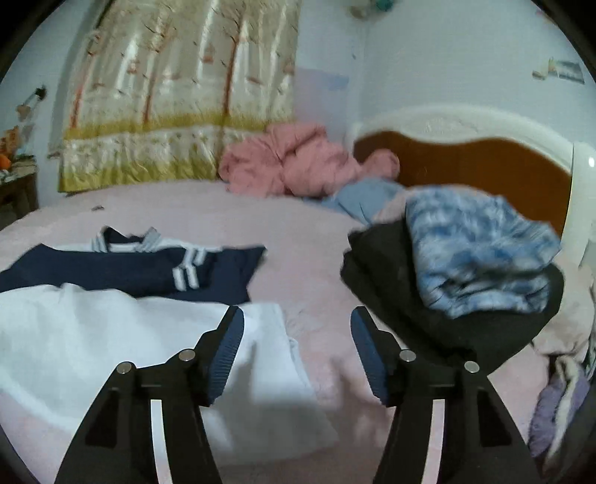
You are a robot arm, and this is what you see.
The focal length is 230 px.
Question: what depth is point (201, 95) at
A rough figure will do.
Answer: approximately 39 in

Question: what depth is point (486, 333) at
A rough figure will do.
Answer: approximately 5 in

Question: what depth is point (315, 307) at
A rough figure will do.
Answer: approximately 11 in

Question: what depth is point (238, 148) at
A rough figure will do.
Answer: approximately 43 in

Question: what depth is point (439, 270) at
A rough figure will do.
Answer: approximately 7 in

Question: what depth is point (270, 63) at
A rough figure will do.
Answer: approximately 42 in

